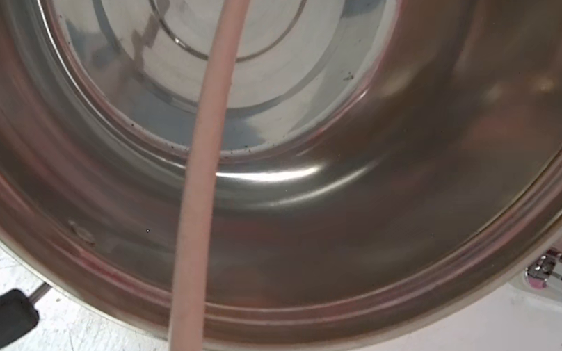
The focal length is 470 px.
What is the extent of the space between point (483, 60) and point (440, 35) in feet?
0.091

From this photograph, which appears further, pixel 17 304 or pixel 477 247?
pixel 477 247

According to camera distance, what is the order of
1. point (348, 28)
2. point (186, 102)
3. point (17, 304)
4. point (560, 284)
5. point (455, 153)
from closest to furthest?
point (17, 304) → point (455, 153) → point (186, 102) → point (348, 28) → point (560, 284)

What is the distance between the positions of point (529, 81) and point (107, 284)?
183 millimetres

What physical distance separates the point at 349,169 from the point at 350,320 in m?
0.101

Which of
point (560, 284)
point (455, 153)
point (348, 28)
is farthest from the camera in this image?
point (560, 284)

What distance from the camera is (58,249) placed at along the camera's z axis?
0.423ft

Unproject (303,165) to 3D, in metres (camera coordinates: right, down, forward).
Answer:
(0.010, -0.005, 0.261)

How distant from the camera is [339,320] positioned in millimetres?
163

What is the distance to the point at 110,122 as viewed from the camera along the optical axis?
22.6cm

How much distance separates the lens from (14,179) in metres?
0.132

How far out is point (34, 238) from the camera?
4.92 inches

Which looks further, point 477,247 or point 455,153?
point 455,153

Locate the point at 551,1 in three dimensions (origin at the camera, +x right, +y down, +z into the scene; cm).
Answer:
(10.5, -6.5, 21.3)

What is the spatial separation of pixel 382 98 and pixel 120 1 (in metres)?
0.145

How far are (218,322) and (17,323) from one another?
0.199ft

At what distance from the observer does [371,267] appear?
185 mm

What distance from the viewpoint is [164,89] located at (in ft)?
0.776

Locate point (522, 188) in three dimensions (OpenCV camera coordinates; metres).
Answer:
(0.086, 0.005, 0.193)

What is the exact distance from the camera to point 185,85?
24.0cm

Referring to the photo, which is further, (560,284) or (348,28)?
(560,284)

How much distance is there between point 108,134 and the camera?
22.4 cm

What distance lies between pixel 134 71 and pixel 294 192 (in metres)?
0.101
